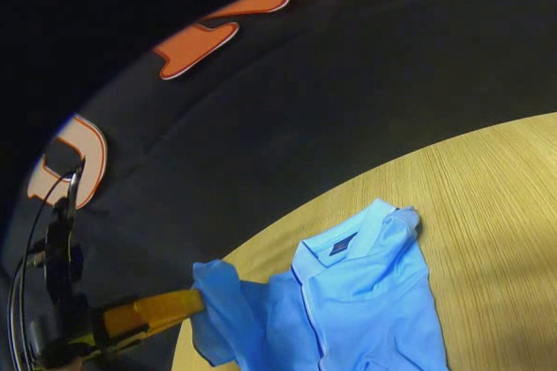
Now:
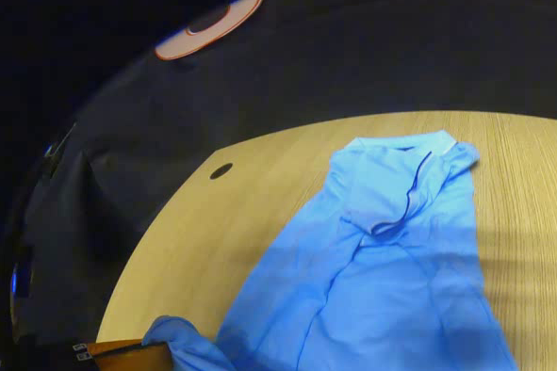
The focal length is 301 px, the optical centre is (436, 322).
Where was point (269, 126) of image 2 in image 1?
[228, 243]
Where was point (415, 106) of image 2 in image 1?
[346, 175]
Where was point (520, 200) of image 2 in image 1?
[482, 261]
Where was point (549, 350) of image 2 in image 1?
out of view
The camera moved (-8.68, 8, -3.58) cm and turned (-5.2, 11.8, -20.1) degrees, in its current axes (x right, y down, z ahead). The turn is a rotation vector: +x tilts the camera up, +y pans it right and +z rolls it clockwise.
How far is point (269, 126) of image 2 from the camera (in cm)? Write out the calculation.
Match in image 1: (228, 243)
Lens distortion: too large to triangulate
Depth by eye ≈ 44.4 cm
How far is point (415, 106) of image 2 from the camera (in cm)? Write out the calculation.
Match in image 1: (346, 175)
Lens distortion: too large to triangulate
Depth by eye ≈ 43.0 cm
